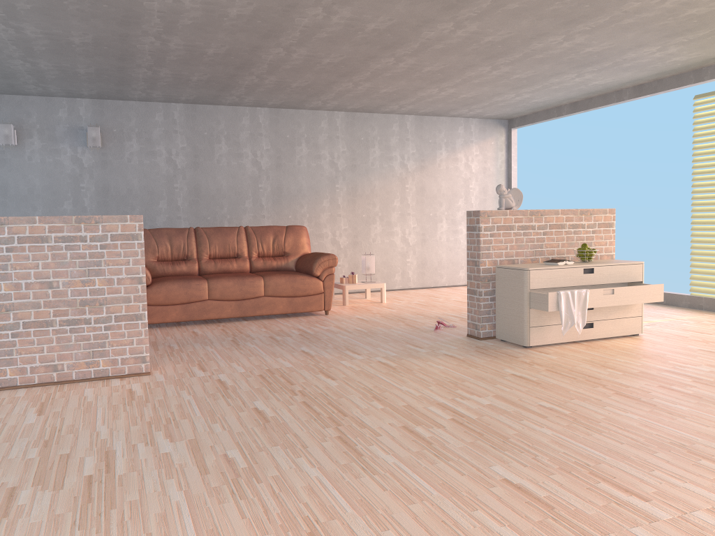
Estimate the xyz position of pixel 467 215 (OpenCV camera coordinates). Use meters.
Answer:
(0.91, -0.44, 5.15)

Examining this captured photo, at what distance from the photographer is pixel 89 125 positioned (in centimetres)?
703

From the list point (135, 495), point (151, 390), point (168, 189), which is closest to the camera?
point (135, 495)

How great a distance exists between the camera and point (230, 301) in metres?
6.19

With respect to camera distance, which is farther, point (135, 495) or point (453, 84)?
point (453, 84)

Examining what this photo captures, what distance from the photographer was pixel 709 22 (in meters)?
4.80

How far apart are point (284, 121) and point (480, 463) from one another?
20.8 feet

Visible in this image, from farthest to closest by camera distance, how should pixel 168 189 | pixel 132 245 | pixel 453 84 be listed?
pixel 168 189 > pixel 453 84 > pixel 132 245

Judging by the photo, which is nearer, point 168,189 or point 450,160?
point 168,189

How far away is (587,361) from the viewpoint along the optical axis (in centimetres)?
422

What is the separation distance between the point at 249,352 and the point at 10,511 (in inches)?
104

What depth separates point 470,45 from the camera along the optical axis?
531 centimetres

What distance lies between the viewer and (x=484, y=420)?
303 cm

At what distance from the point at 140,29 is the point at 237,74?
1527 mm

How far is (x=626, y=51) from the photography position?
561 cm

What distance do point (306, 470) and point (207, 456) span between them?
469mm

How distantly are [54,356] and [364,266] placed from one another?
424cm

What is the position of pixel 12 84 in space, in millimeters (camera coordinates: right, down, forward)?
(-3550, -1892, 6367)

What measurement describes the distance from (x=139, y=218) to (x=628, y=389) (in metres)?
3.16

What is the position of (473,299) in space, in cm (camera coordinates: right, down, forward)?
(96, 26, 513)

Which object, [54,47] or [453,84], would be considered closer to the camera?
[54,47]

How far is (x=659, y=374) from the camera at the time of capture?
385 cm

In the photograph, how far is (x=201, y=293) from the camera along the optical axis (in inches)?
239
